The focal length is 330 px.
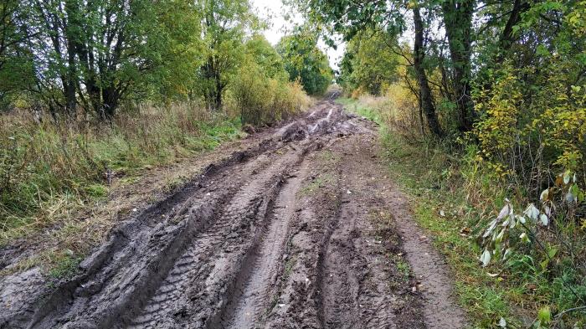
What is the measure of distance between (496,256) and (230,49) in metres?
15.4

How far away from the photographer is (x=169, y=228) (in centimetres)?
429

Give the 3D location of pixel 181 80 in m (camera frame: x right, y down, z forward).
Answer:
(-3.91, -2.93, 11.52)

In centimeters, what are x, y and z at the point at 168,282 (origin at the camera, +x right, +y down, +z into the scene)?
(-127, 121, 337)

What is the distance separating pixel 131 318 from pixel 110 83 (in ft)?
28.9

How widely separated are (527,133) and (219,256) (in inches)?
178

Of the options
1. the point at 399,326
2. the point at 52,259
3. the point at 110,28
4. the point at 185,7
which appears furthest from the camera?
the point at 185,7

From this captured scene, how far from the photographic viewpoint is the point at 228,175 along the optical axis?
6.69 meters

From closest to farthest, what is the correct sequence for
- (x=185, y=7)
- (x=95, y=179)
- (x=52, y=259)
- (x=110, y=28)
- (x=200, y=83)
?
(x=52, y=259)
(x=95, y=179)
(x=110, y=28)
(x=185, y=7)
(x=200, y=83)

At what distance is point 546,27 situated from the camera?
5.89 meters

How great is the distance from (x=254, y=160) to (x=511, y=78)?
529 cm

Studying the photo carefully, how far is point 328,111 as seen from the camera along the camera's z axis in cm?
2197

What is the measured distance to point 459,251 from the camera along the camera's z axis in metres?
3.95

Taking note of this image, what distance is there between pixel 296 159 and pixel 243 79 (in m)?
7.08

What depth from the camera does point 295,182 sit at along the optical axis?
6.32 metres

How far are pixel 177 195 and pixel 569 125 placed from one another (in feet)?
18.0

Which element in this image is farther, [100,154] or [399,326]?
[100,154]

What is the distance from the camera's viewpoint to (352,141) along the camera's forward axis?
10602mm

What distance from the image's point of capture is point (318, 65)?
23.3 feet

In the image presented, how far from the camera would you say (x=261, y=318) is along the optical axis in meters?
2.89

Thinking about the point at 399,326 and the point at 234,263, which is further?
the point at 234,263

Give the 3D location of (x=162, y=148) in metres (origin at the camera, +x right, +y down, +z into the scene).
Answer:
(-3.04, -0.37, 7.71)

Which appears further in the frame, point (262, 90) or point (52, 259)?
point (262, 90)
